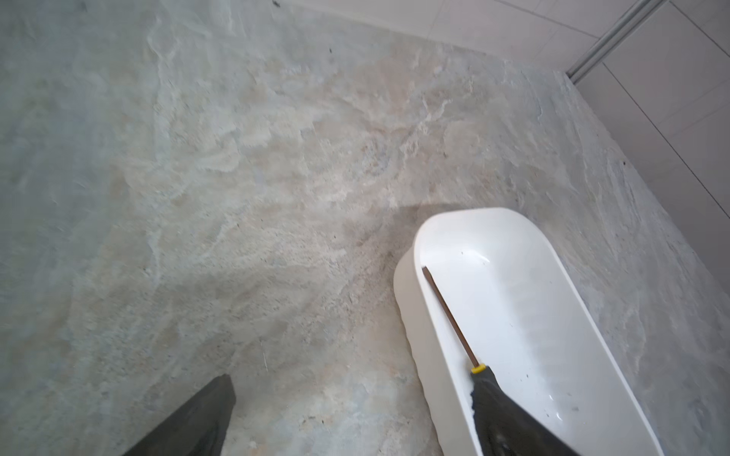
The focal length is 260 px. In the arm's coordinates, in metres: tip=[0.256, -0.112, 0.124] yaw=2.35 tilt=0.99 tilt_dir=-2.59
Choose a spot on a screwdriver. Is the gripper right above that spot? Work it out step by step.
Screwdriver: pixel (451, 315)
Where the gripper would land: (311, 375)
Offset right in the picture ≈ 0.128 m
Offset up in the picture ≈ 0.046 m
Picture right, in the arm's axes = (cos(yaw), sin(yaw)) = (cos(2.35), sin(2.35)) = (-0.703, 0.711)
Picture up, in the arm's axes = (-sin(yaw), cos(yaw)) = (-0.711, -0.703)
Move = offset right × picture right + offset up × picture up = 0.128 × (-0.703, 0.711) + 0.046 × (-0.711, -0.703) = (-0.123, 0.059) m
Target = tip + move = (0.256, -0.112) + (-0.123, 0.059) = (0.133, -0.053) m
Distance to move = √((-0.123)² + 0.059²) = 0.136 m
Lined up (within 0.02 m)? 0.136 ≥ 0.02, so no
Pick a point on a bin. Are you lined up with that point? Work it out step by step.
Bin: pixel (532, 295)
Where the gripper would land: (311, 375)
Offset right in the picture ≈ 0.218 m
Offset up in the picture ≈ 0.066 m
Picture right, in the arm's axes = (cos(yaw), sin(yaw)) = (cos(2.35), sin(2.35)) = (-0.703, 0.711)
Picture up, in the arm's axes = (-sin(yaw), cos(yaw)) = (-0.711, -0.703)
Move = offset right × picture right + offset up × picture up = 0.218 × (-0.703, 0.711) + 0.066 × (-0.711, -0.703) = (-0.200, 0.109) m
Target = tip + move = (0.256, -0.112) + (-0.200, 0.109) = (0.056, -0.003) m
Distance to move = √((-0.200)² + 0.109²) = 0.228 m
Lined up (within 0.02 m)? 0.228 ≥ 0.02, so no
